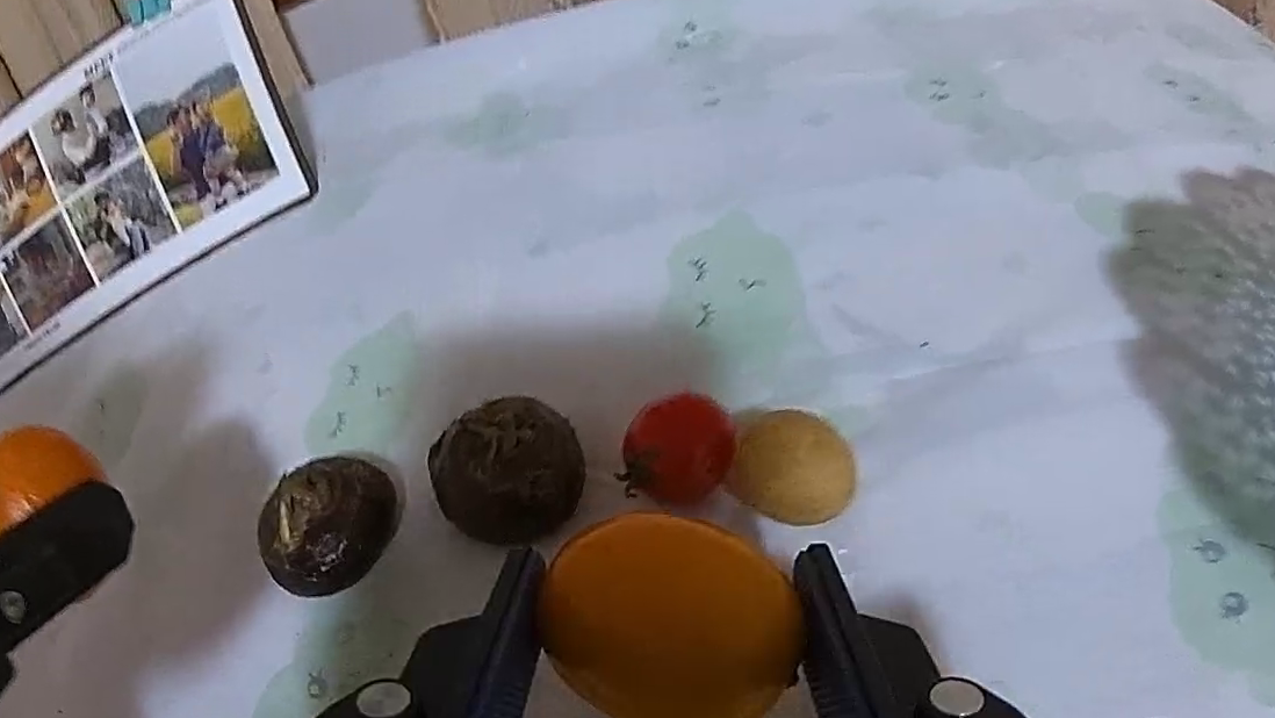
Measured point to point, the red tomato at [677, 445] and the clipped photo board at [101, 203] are 35.9 cm apart.
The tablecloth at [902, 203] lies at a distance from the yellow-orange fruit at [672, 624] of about 18.2 cm.
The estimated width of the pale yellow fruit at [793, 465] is 2.7 cm.
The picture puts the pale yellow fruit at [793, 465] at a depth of 14.6 cm.
